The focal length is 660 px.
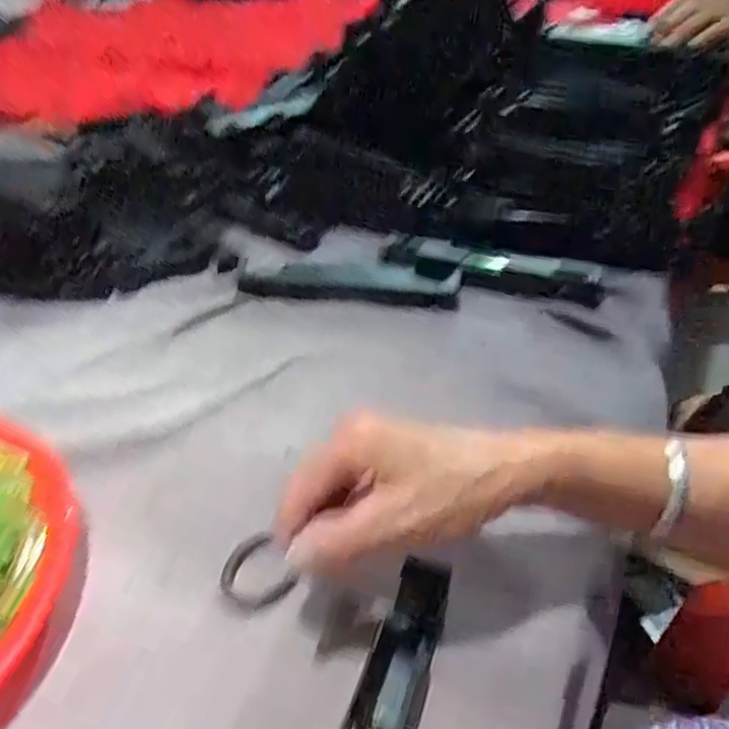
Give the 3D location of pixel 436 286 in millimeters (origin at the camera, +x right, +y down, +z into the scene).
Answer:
(61, -67, 561)

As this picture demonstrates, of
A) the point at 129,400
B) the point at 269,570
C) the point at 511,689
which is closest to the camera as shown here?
the point at 511,689

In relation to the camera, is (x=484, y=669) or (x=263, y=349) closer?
(x=484, y=669)

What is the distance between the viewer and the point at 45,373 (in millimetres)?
505

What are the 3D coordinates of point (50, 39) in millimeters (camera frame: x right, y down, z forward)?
(-708, -734, 1484)

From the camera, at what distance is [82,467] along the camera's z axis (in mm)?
415

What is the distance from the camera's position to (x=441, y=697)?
328 millimetres

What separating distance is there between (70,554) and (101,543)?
0.018 meters

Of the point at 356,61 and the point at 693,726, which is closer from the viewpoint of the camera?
the point at 693,726

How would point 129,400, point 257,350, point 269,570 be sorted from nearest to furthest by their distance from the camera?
point 269,570, point 129,400, point 257,350

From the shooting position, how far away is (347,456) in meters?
0.308

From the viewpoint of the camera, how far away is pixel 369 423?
0.996 ft

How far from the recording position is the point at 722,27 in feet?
2.076

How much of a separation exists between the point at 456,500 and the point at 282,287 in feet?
1.116

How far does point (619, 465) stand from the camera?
1.022 ft

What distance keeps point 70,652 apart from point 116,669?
25 millimetres

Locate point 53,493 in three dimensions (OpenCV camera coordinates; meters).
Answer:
(-0.186, 0.077, 0.391)

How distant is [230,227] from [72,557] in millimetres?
380

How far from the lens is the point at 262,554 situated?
0.364 metres

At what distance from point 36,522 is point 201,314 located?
233 millimetres

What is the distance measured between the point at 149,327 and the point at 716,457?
16.82 inches

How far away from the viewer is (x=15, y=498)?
38.1 centimetres

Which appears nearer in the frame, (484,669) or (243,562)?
(484,669)
